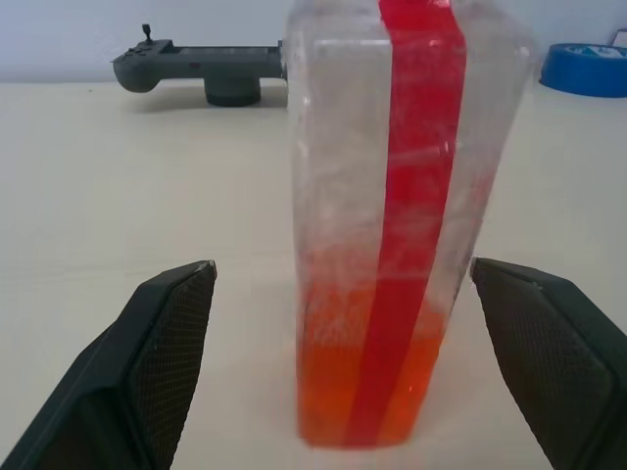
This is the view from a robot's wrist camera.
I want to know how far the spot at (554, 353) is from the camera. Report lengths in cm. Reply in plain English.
Relative to the camera, the spot at (554, 353) sits at a depth of 7 cm.
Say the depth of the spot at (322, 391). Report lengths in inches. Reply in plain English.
The distance between the lens and the spot at (322, 391) is 5 in.
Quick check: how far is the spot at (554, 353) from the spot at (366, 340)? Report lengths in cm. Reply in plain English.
The 3D distance between the spot at (554, 353) and the spot at (366, 340) comes to 5 cm.
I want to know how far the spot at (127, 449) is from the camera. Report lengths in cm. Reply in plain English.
From the lens, the spot at (127, 449) is about 6 cm away.
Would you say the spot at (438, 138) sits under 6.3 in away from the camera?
Yes.
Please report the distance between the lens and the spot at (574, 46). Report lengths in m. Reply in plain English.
The camera sees the spot at (574, 46) at a depth of 0.55 m.
